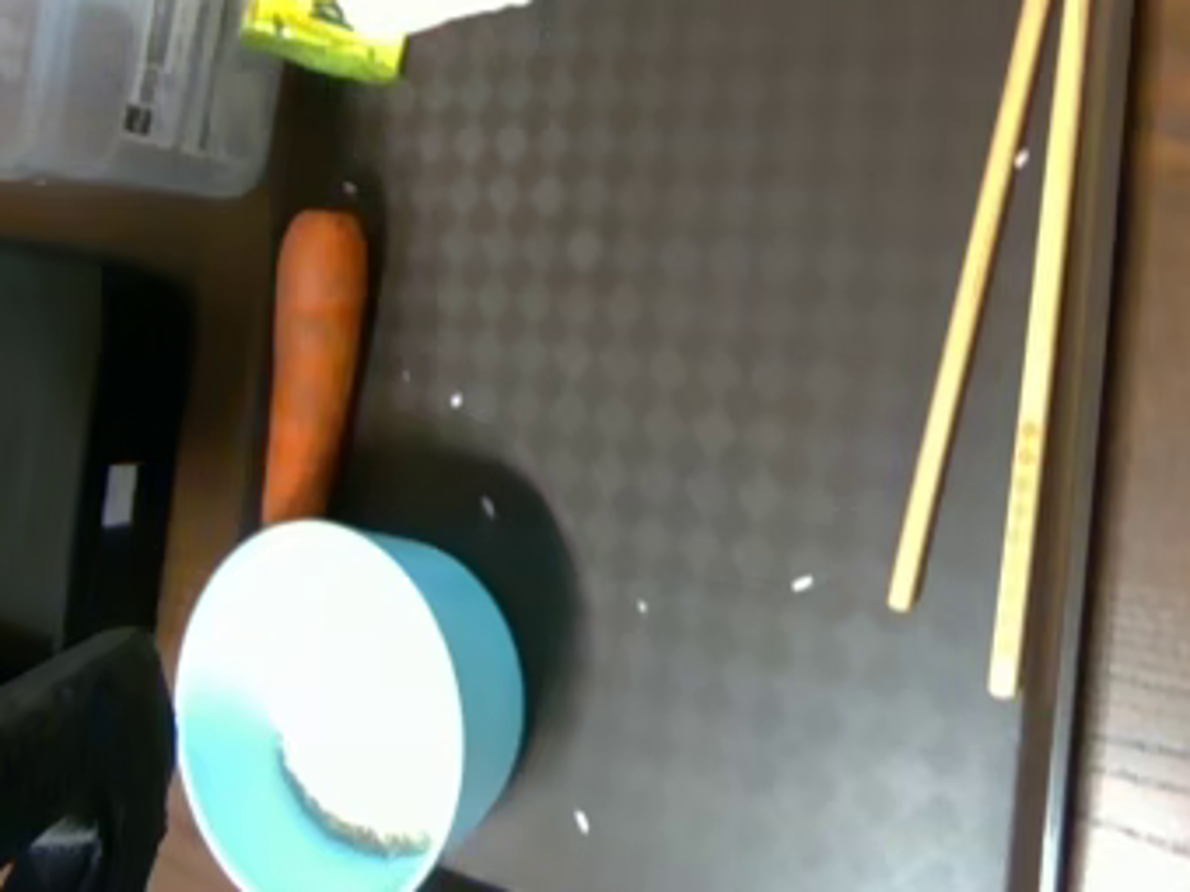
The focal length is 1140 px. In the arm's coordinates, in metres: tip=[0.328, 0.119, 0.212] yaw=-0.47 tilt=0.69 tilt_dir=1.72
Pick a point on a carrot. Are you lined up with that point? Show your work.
Carrot: pixel (327, 246)
Going straight down, the gripper lands at: (1134, 536)
Gap right in the image ≈ -0.259 m
Gap up in the image ≈ 0.088 m
Image right, in the arm's axes = (cos(yaw), sin(yaw)) = (cos(-0.47), sin(-0.47)) = (0.892, -0.453)
Image up, in the arm's axes = (-sin(yaw), cos(yaw)) = (0.453, 0.892)
Move = gap right × image right + gap up × image up = -0.259 × (0.892, -0.453) + 0.088 × (0.453, 0.892) = (-0.191, 0.196) m
New position = tip + move = (0.328, 0.119) + (-0.191, 0.196) = (0.137, 0.315) m
Length of the move = √((-0.191)² + 0.196²) = 0.274 m
Lined up (within 0.02 m)? 0.274 ≥ 0.02, so no
